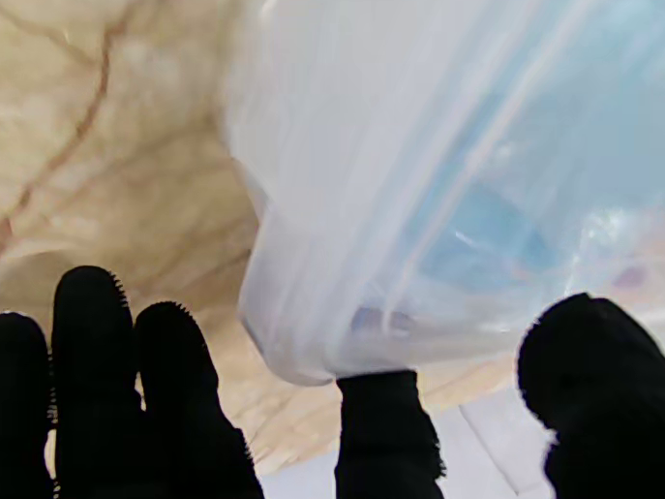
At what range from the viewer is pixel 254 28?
0.129 metres

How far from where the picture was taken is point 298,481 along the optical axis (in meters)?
0.351

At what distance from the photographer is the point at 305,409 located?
11.54 inches

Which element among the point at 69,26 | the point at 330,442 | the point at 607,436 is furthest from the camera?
the point at 330,442

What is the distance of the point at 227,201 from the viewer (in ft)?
0.539

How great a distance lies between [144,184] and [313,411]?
0.638 feet

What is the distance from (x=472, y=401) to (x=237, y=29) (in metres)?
0.353

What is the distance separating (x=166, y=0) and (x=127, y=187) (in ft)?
0.165

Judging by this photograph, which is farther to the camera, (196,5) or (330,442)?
(330,442)

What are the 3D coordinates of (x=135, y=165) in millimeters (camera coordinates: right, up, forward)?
(-54, 23, 140)

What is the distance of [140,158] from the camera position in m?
0.139

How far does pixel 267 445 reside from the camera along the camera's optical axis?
1.002 ft

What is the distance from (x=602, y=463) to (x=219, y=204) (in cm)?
12.1

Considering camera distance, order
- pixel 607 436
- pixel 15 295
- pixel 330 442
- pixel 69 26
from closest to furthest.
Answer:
pixel 607 436
pixel 69 26
pixel 15 295
pixel 330 442

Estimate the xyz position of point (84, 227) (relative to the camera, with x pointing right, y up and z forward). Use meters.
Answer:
(-0.072, 0.007, 0.144)

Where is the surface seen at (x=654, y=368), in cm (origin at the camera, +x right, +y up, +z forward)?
(4.6, -1.8, 8.4)

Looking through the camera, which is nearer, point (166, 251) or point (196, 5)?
point (196, 5)

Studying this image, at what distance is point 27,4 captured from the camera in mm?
102

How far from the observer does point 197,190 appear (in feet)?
0.510

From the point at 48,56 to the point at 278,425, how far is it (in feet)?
0.764

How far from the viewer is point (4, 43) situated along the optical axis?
0.105m

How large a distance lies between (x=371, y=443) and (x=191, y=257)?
9.1 centimetres
